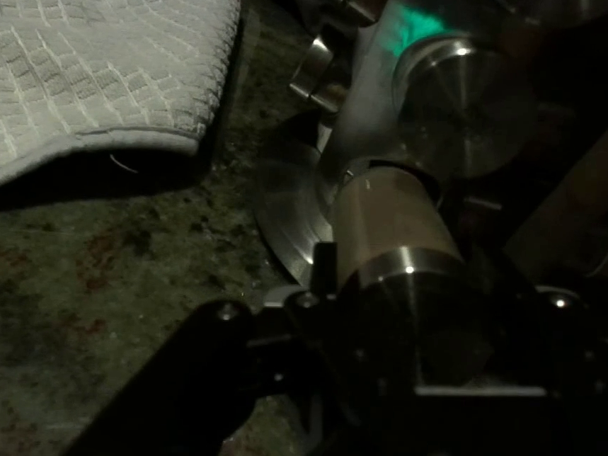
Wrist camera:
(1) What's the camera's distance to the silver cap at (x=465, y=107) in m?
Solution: Approximately 0.192 m.
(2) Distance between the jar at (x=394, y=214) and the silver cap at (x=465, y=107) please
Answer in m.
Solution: Just about 0.056 m.
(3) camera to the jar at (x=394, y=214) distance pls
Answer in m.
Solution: The jar at (x=394, y=214) sits about 0.167 m away.
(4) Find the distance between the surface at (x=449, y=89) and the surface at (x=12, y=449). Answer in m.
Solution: I get 0.196 m.
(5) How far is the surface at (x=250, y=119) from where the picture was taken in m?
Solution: Around 0.363 m.
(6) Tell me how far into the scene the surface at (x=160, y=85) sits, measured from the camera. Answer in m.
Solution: I'd estimate 0.295 m.
